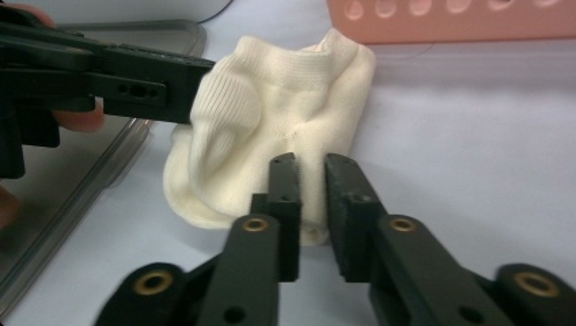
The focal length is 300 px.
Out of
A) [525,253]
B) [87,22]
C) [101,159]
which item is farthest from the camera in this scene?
[87,22]

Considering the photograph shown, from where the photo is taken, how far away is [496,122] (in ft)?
0.373

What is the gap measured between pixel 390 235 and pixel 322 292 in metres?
0.047

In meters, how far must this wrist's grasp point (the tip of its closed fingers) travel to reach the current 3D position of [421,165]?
0.044

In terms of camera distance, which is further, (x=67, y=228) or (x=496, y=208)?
(x=67, y=228)

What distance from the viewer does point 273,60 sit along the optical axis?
0.098 metres

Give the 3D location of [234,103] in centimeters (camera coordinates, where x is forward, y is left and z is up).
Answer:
(9.1, 1.6, 1.8)

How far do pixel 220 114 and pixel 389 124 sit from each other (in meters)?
0.076

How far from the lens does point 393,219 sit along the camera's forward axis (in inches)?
2.72

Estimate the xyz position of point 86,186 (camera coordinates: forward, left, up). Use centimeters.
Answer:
(16.2, 11.1, -1.3)

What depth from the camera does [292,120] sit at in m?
0.100

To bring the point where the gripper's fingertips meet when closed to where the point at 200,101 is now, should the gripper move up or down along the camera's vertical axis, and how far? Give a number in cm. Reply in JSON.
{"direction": "up", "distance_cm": 2.5}

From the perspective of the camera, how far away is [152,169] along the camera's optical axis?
16.0 cm

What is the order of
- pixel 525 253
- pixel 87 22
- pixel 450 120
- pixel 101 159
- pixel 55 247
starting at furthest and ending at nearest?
pixel 87 22 → pixel 101 159 → pixel 55 247 → pixel 450 120 → pixel 525 253

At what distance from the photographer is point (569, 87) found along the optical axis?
0.369 ft

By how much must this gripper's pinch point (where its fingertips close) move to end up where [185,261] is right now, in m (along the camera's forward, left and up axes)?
(0.009, 0.051, -0.034)

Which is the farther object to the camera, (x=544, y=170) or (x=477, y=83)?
(x=477, y=83)

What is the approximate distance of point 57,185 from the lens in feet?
0.571

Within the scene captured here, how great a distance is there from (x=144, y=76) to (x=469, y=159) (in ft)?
0.409

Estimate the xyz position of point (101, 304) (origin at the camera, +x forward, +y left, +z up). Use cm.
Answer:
(12.4, 7.9, -6.0)

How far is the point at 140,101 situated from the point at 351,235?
0.090 meters

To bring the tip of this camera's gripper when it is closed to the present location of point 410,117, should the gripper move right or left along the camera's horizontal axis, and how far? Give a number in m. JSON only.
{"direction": "right", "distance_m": 0.045}

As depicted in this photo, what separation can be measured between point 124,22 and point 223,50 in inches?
5.04

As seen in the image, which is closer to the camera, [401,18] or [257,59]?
[257,59]

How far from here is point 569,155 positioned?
0.326ft

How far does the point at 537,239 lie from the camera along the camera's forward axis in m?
0.089

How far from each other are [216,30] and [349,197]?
19.8 cm
